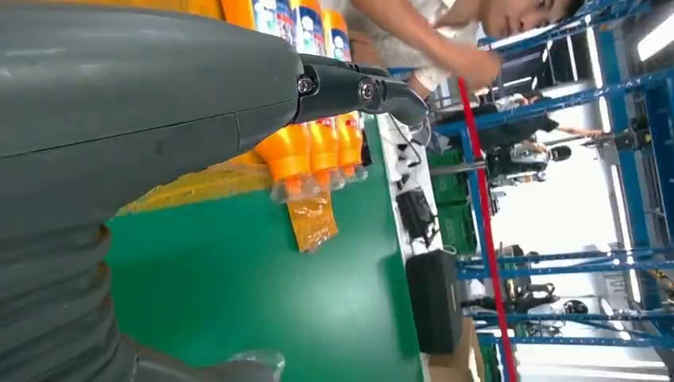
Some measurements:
**Question:** I need to know: is the point at (169,278) over 0.2 metres from the camera?
**Answer:** yes

**Question:** Depth reading at the point at (334,341)?
**Answer:** I'd say 0.529 metres.

**Question:** At what distance from the camera does the point at (136,274) appear?
**Answer:** Estimated at 0.290 metres.

**Question:** What distance separates the point at (420,311) from the camera?
**Answer:** Depth: 0.817 metres.

**Question:** In this photo, does the point at (249,238) lie less than 0.9 metres from the point the shot was taken from?
**Answer:** yes

